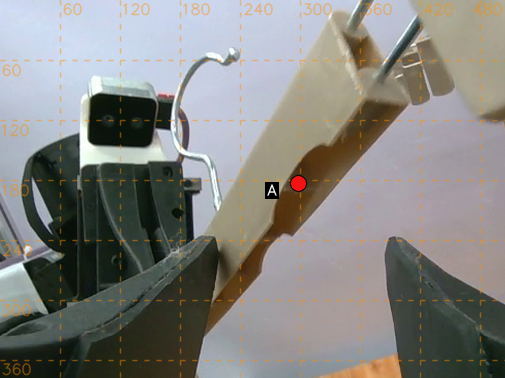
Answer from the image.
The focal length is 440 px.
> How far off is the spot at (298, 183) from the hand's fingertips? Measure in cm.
Approximately 4.3 centimeters
